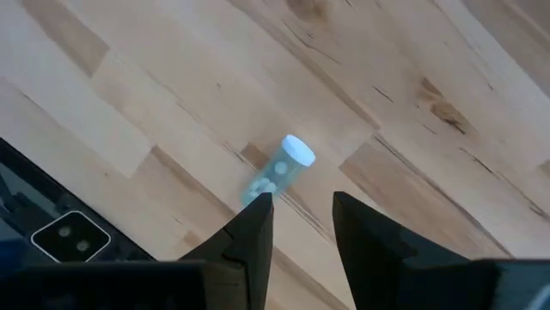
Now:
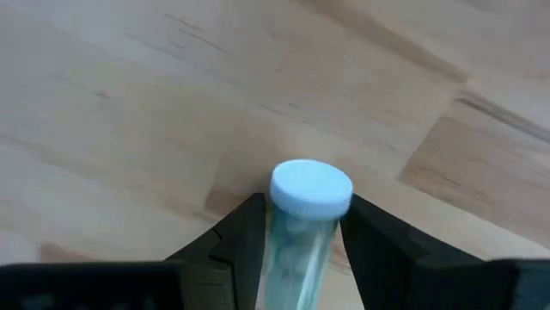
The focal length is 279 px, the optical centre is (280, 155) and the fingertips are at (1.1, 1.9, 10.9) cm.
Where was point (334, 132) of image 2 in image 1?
[313, 131]
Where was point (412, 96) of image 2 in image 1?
[352, 128]
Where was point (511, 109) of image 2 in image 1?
[399, 151]
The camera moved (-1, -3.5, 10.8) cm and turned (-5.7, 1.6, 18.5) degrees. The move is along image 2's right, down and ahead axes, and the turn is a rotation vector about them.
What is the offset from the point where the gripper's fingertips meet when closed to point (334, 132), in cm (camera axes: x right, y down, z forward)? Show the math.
In image 1: (313, 131)
Lens distortion: small
With the camera's turn undone = (313, 131) rotated by (5.7, -1.6, -18.5) degrees = (292, 95)
Parallax in x = 292 - 334 = -42 px
Pixels from centre = 292 - 280 = 12 px
Depth = (focal length * move right - pixels from centre * move ahead) / parallax = (279 * (-1) - 12 * 10.8) / (-42) = (-279 - 129.6) / (-42) = -408.6 / (-42) = 9.7 cm
Right of the camera = (x - centre x) * depth / focal length = (334 - 280) * 9.7 / 279 = 1.9 cm
Down from the camera = (y - centre y) * depth / focal length = (132 - 155) * 9.7 / 279 = -0.8 cm
Offset = (right, down, depth) - fingertips = (1.9, -0.8, 9.7) - (1.1, 1.9, 10.9) = (0.8, -2.7, -1.2) cm
Would the fingertips close on that exact spot? no
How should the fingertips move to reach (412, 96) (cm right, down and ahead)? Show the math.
In image 1: (352, 128)
Lens distortion: small
With the camera's turn undone = (352, 128) rotated by (5.7, -1.6, -18.5) degrees = (328, 80)
Parallax in x = 328 - 412 = -84 px
Pixels from centre = 328 - 280 = 48 px
Depth = (focal length * move right - pixels from centre * move ahead) / parallax = (279 * (-1) - 48 * 10.8) / (-84) = (-279 - 518.4) / (-84) = -797.4 / (-84) = 9.5 cm
Right of the camera = (x - centre x) * depth / focal length = (412 - 280) * 9.5 / 279 = 4.5 cm
Down from the camera = (y - centre y) * depth / focal length = (96 - 155) * 9.5 / 279 = -2.0 cm
Offset = (right, down, depth) - fingertips = (4.5, -2.0, 9.5) - (1.1, 1.9, 10.9) = (3.4, -3.9, -1.4) cm
Would the fingertips close on that exact spot? no
